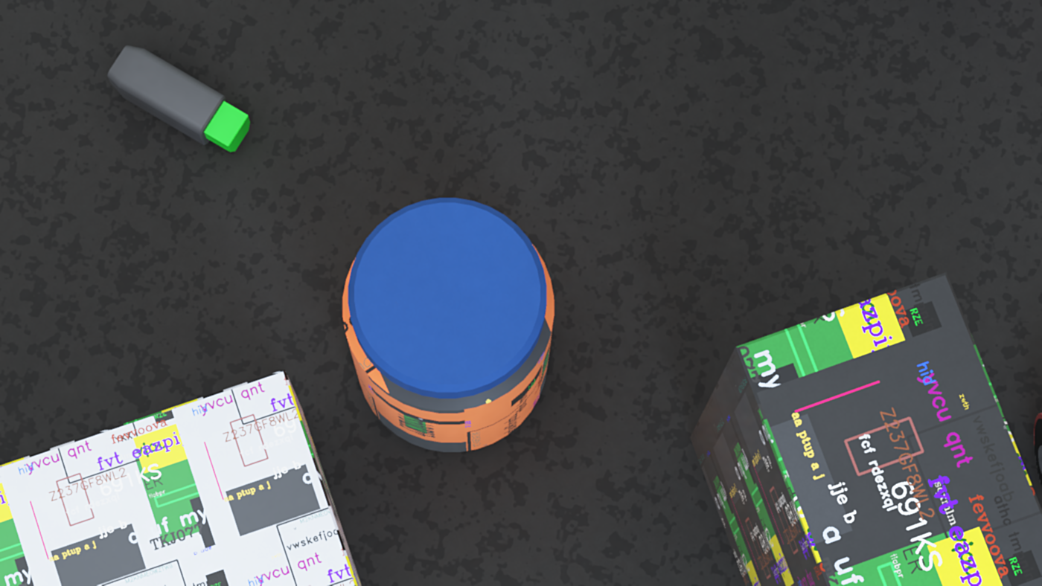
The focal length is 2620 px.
In this image, the depth of the jar @ (x=449, y=323) is roughly 77.8 cm.
The z-distance from the camera to the plug @ (x=177, y=99) is 88.9 cm.
In the comparison between the spot at pixel (x=351, y=213) and the spot at pixel (x=850, y=542), the closer to the camera is the spot at pixel (x=850, y=542).
The camera depth at the spot at pixel (x=924, y=531) is 71.1 cm.
